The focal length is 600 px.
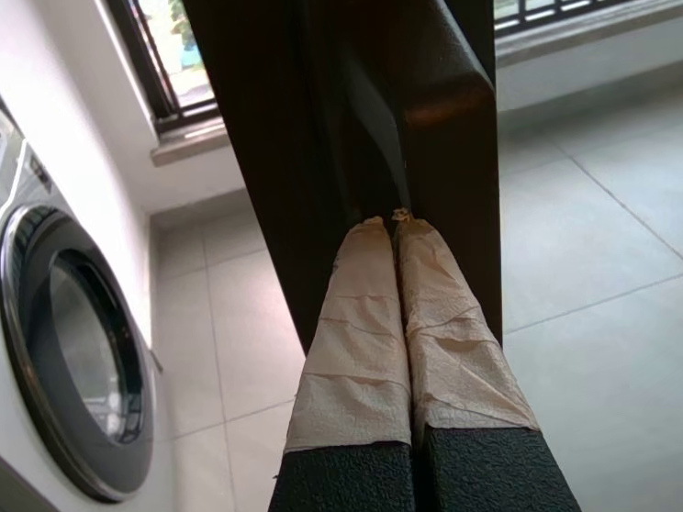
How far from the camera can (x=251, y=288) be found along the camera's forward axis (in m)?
1.717

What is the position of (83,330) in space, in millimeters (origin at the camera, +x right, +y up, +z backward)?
(-440, -128, -1009)

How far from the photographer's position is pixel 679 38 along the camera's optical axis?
6.747 feet

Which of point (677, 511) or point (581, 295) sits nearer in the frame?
point (677, 511)

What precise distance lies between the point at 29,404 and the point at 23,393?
0.016 m

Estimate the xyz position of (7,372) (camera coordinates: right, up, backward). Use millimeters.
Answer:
(-405, -141, -716)

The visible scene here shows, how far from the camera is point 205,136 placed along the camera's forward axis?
186.9 centimetres

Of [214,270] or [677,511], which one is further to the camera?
[214,270]

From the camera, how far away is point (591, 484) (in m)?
1.150

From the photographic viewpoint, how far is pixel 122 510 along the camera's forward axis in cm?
92.4

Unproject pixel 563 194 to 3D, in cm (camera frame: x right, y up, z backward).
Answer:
(65.6, 18.2, -178.5)

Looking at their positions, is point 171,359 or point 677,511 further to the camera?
point 171,359

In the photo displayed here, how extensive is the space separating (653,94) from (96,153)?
183.6 cm

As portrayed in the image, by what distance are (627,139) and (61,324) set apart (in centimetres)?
174.6

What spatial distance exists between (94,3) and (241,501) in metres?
1.360

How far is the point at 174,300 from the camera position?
1.724 meters

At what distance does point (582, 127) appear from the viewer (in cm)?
202.7

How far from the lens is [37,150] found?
1.173 m

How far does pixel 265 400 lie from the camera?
140.0cm

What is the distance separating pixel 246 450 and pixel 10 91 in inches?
34.28

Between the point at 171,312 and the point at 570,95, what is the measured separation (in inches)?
59.34
